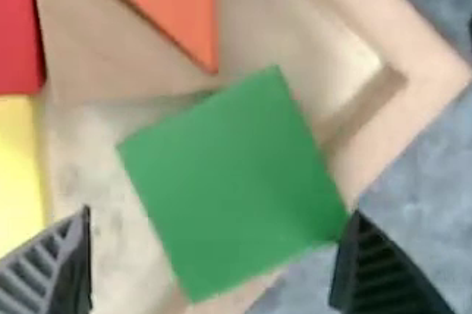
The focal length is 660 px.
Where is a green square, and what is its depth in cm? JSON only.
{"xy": [238, 192], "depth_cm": 12.9}
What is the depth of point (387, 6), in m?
0.127
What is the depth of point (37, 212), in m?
0.139
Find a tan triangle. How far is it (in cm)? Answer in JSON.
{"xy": [104, 53], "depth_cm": 13.0}
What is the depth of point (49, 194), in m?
0.143
